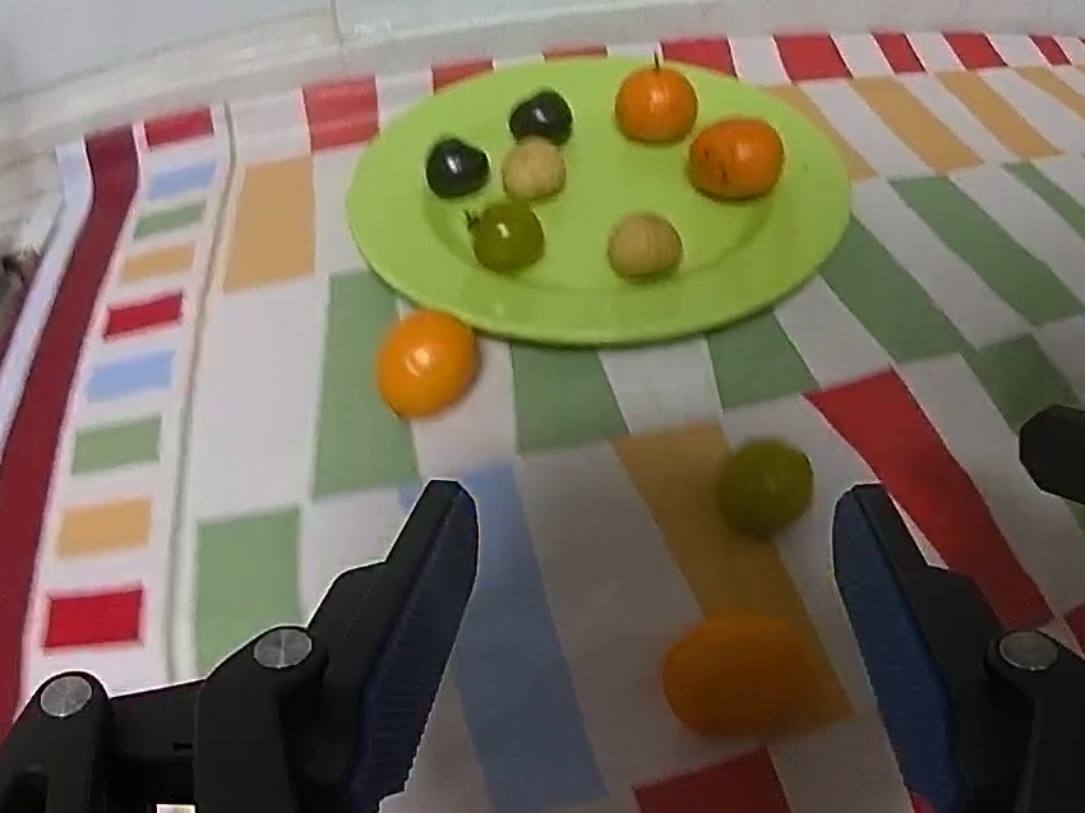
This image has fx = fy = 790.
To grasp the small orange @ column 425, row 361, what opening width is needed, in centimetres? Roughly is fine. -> 3cm
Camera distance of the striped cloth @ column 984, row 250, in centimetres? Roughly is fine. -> 33cm
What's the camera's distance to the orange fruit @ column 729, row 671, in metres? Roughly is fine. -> 0.17m
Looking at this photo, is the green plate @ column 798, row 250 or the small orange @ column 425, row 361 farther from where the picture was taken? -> The green plate
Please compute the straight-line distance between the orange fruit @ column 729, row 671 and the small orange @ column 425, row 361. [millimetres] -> 135mm
